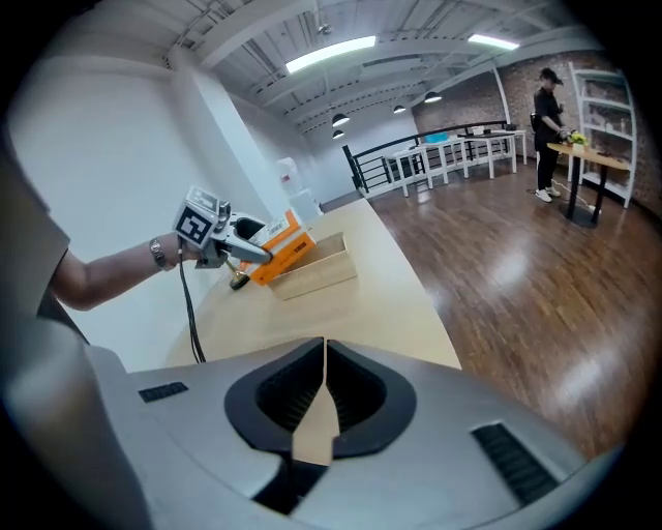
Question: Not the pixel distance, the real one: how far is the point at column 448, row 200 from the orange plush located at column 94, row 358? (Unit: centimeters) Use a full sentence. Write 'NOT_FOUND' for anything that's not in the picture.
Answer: NOT_FOUND

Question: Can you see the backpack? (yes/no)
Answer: no

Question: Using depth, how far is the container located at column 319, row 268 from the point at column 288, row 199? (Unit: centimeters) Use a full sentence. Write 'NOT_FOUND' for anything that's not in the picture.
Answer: The distance of the container located at column 319, row 268 from the point at column 288, row 199 is about 148.3 cm.

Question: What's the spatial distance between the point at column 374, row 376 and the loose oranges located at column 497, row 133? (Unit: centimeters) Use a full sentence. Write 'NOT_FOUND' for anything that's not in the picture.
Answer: NOT_FOUND

